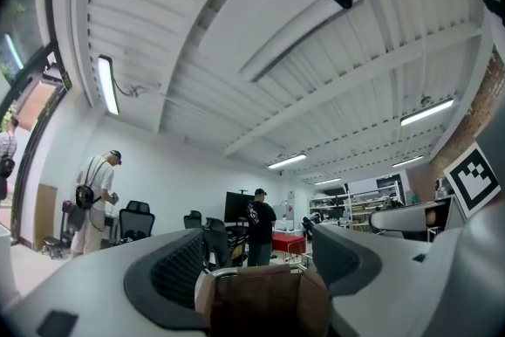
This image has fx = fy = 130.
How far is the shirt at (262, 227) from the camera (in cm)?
230.0
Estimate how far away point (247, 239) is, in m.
2.014
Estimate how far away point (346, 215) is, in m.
4.311
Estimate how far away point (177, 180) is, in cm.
277.5
